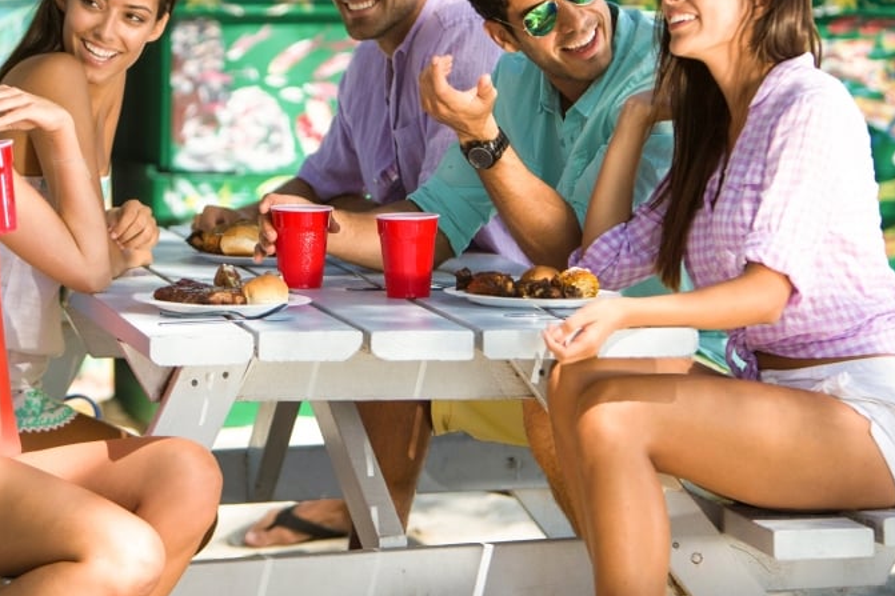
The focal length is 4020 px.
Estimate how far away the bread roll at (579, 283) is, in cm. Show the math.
Endpoints: (559, 282), (599, 283)
Physical span ≈ 6.4 cm
Span in the image = sqrt((599 - 559)^2 + (283 - 282)^2) = 40 px
Distance = focal length * physical span / span in the image = 4020 * 6.4 / 40 = 643.2 cm
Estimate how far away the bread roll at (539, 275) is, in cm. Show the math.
Endpoints: (519, 277), (558, 274)
Physical span ≈ 6.4 cm
Span in the image = sqrt((558 - 519)^2 + (277 - 274)^2) = 39 px
Distance = focal length * physical span / span in the image = 4020 * 6.4 / 39 = 659.7 cm
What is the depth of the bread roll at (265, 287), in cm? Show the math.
Endpoints: (242, 289), (289, 289)
Physical span ≈ 7.5 cm
Span in the image = 289 - 242 = 47 px
Distance = focal length * physical span / span in the image = 4020 * 7.5 / 47 = 641.5 cm
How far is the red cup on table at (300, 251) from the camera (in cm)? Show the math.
Endpoints: (300, 203), (300, 289)
Physical span ≈ 14.9 cm
Span in the image = 289 - 203 = 86 px
Distance = focal length * physical span / span in the image = 4020 * 14.9 / 86 = 696.5 cm
